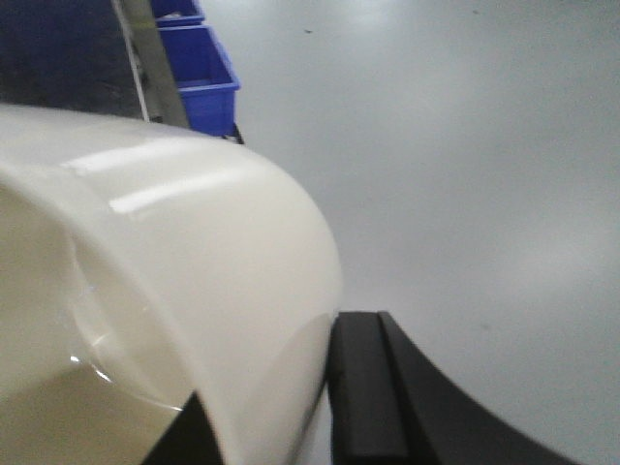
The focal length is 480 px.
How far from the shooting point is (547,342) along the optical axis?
1214 millimetres

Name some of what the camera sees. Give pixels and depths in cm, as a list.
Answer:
- white bin (174, 253): 8.2 cm

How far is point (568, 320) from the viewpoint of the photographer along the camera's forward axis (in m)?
1.246

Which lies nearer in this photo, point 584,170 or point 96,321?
point 96,321

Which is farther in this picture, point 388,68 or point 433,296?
point 388,68

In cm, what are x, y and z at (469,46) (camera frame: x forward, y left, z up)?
(210.3, -68.7, 74.1)

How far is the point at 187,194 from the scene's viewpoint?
0.306 feet

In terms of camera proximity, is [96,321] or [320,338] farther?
[96,321]

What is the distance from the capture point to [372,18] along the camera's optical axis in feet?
7.361

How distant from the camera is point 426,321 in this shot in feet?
4.093

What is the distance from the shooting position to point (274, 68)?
1.979 m

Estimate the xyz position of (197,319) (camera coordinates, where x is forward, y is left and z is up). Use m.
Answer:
(0.078, 0.018, -0.016)

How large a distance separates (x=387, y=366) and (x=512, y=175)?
159.0 centimetres

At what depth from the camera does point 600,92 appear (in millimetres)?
1825

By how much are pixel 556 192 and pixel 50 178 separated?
5.348 ft

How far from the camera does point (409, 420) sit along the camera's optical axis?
82mm

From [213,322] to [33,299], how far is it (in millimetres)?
109

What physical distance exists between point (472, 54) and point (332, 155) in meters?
0.883
